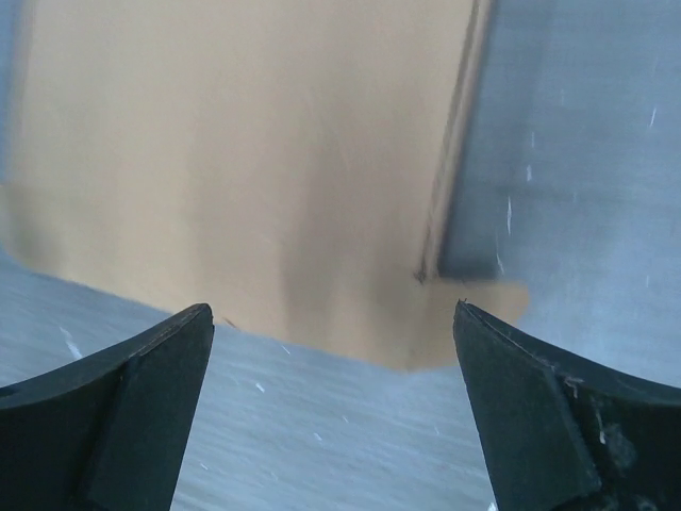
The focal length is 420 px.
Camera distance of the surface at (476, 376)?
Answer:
12.6 cm
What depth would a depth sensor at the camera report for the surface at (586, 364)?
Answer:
8.8 cm
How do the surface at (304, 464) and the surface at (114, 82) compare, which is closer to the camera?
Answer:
the surface at (114, 82)
